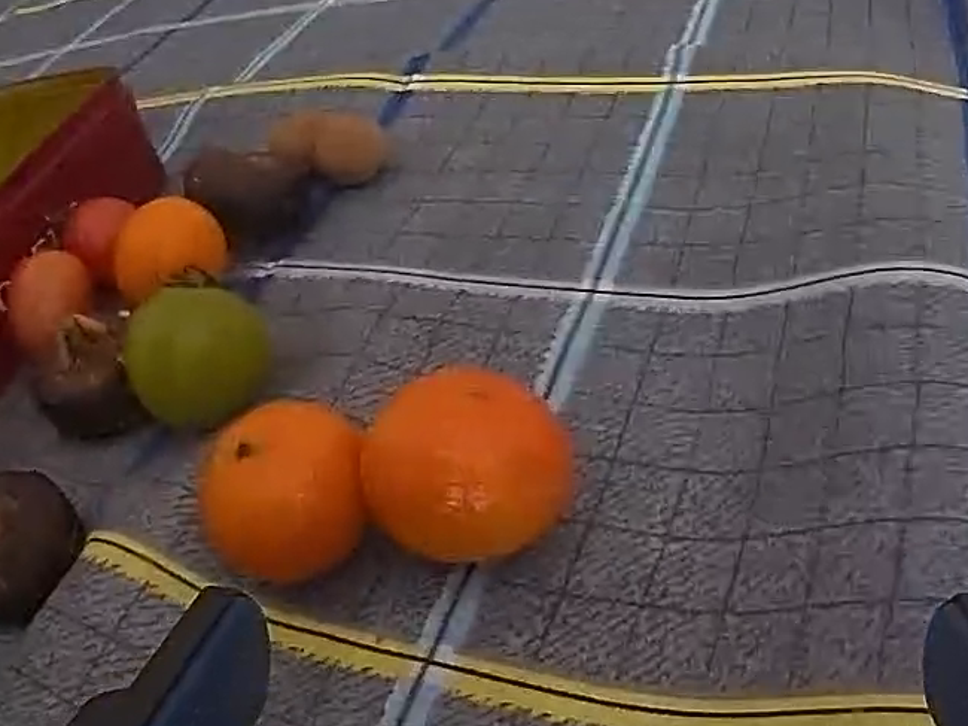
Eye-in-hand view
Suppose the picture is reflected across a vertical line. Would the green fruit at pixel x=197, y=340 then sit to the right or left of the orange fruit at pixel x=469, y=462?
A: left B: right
B
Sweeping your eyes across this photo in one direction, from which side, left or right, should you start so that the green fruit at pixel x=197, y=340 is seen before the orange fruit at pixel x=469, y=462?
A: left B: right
A
